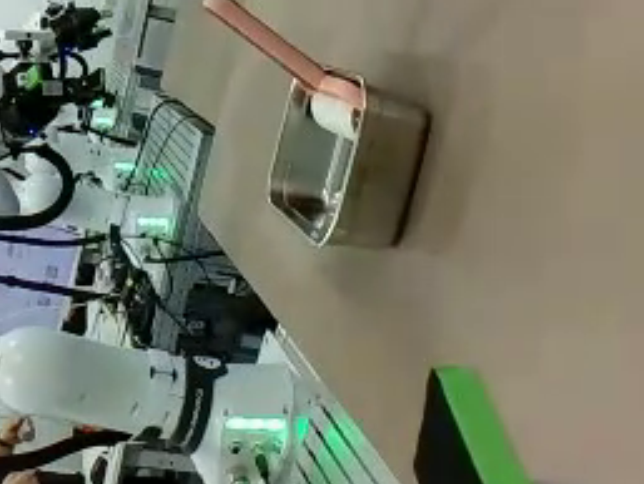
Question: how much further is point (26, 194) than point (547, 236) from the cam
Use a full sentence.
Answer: Relative to the camera, point (26, 194) is deeper than point (547, 236) by 78 cm.

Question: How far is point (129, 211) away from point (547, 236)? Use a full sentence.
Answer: The segment joining point (129, 211) and point (547, 236) has a length of 188 cm.

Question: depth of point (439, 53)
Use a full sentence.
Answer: Seen from the camera, point (439, 53) lies at a depth of 65 cm.

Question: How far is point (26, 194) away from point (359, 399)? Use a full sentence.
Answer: The real-world distance between point (26, 194) and point (359, 399) is approximately 77 cm.

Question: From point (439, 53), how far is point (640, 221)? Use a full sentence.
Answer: Point (439, 53) and point (640, 221) sit about 27 cm from each other.

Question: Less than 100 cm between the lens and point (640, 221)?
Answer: yes

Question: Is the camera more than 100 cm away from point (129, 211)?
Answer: yes

